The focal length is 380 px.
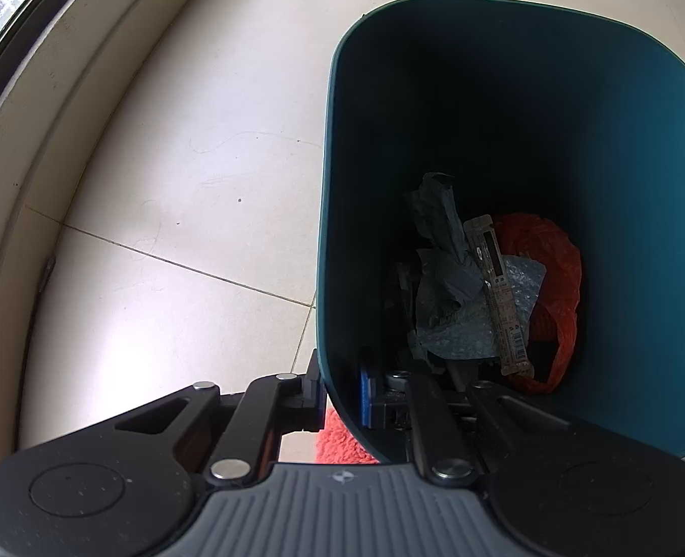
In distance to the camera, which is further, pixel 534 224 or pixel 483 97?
pixel 534 224

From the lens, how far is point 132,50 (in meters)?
0.52

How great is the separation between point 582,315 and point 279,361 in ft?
1.02

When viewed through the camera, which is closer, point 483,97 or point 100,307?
point 483,97

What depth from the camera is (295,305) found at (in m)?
0.41

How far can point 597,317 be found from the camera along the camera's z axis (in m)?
0.27

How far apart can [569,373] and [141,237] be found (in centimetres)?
53.5

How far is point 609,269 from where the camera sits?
0.798 ft

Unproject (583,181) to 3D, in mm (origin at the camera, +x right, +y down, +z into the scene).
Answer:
(195, -78, 252)

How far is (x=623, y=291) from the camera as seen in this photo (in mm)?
224

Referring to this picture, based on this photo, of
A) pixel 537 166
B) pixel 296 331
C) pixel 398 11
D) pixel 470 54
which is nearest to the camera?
pixel 398 11

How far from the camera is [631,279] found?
0.21 metres

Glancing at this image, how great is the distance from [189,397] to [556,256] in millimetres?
324

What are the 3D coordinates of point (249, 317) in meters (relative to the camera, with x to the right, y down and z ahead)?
(-0.106, 0.044, 0.418)

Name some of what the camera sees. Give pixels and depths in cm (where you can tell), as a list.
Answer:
- teal trash bin (649, 184): 18.3 cm
- red-orange bag (558, 280): 30.1 cm
- curved window sill (3, 184)
- long narrow wrapper (497, 295): 30.3 cm

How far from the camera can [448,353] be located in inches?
12.65

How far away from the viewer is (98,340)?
0.44 meters

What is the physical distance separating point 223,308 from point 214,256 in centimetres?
6.7
